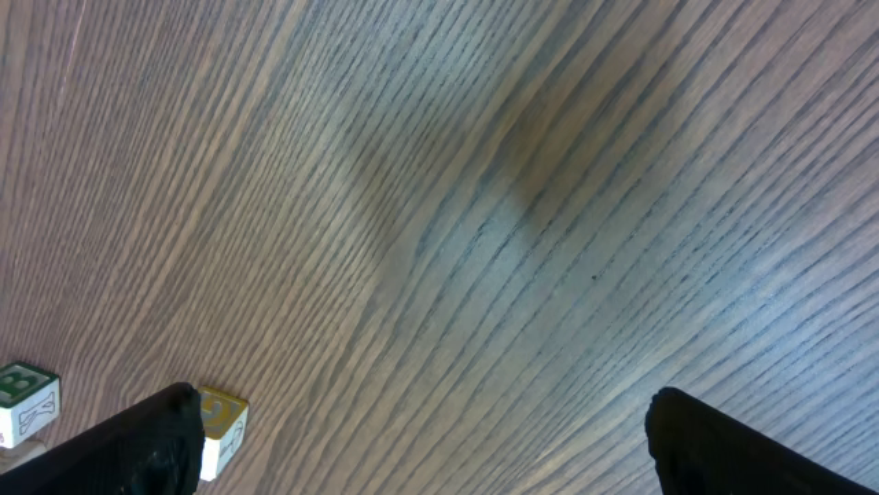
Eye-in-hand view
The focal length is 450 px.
Looking through the camera, the block at pixel 29,384 is about 25.8 centimetres away.
The left-right offset of the block at pixel 29,384 with respect to the end effector is 23.8 centimetres to the left.
